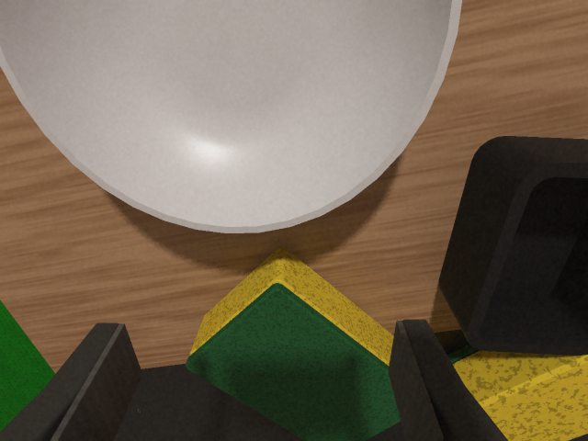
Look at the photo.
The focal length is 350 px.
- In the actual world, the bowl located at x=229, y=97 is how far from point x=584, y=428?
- Approx. 25.5 cm
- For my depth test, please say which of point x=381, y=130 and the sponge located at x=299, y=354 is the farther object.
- The sponge located at x=299, y=354
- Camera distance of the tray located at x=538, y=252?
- Approx. 18.1 cm
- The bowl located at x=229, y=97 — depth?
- Approx. 15.0 cm
